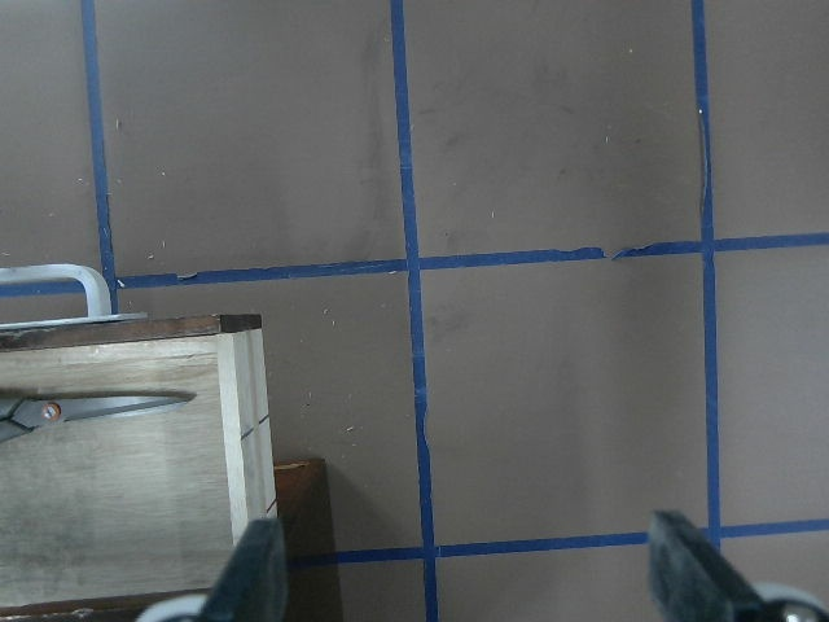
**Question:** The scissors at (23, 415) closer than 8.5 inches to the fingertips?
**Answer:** no

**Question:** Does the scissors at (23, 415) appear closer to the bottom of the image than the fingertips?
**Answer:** no

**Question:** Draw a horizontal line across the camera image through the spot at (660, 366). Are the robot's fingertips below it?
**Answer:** yes

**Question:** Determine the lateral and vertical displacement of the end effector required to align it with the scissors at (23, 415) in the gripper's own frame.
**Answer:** left: 9.6 inches, then down: 0.9 inches

